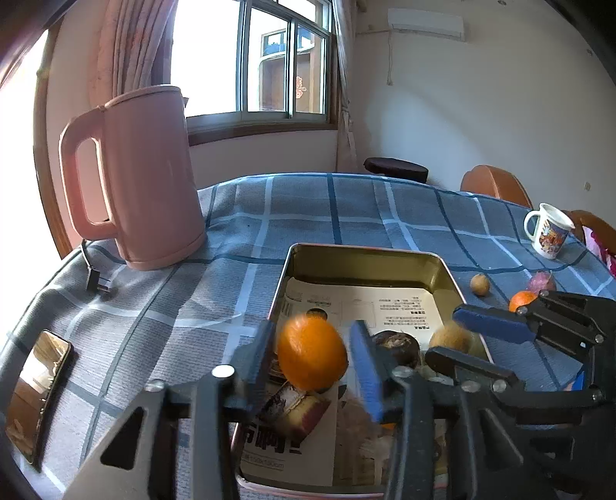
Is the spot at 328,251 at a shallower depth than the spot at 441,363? No
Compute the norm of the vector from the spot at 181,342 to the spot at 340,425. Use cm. Best guess: 14.1 cm.
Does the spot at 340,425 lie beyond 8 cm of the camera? Yes
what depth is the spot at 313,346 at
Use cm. 10.0 cm from the camera.
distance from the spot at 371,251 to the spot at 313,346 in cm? Around 14.1 cm, point to point.
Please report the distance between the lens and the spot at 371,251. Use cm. Looks like 22.0 cm.
